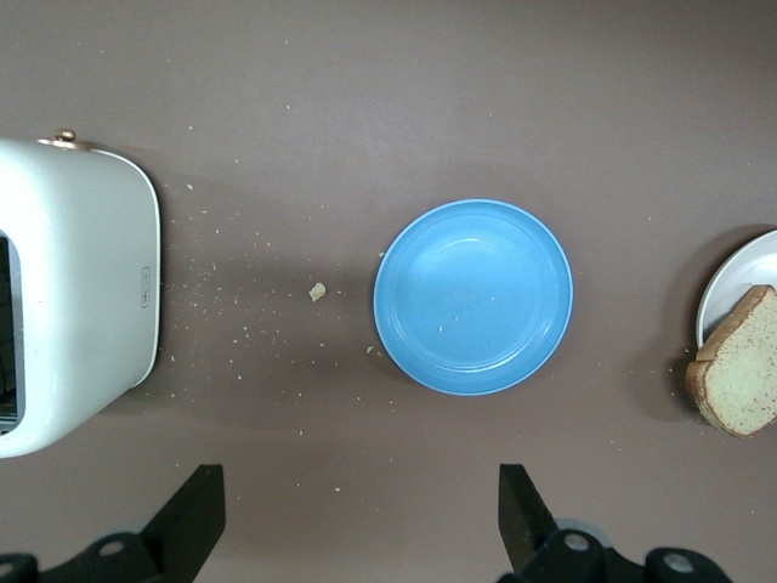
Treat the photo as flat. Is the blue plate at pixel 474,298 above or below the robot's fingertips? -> above
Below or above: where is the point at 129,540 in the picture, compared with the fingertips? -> below
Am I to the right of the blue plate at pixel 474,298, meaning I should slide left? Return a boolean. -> false
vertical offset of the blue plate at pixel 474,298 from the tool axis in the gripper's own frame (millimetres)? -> up by 33 mm
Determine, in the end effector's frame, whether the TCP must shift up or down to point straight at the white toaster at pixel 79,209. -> up
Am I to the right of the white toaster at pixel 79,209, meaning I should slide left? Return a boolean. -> true
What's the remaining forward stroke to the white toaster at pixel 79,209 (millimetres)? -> 169 mm
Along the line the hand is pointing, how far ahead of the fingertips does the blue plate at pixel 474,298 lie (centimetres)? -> 32.0 cm
